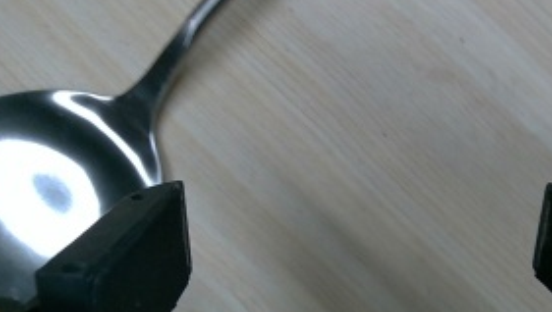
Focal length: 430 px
<question>For this image, determine the depth of the surface at [427, 171].
1) 22.2cm
2) 5.5cm
3) 8.7cm
4) 13.9cm</question>
<answer>4)</answer>
<question>Does the surface at [93, 167] lie beyond 20cm of the camera?
1) Yes
2) No</question>
<answer>2)</answer>
<question>what is distance of the surface at [277, 142] to the camera
1) 8.9cm
2) 14.6cm</question>
<answer>2)</answer>
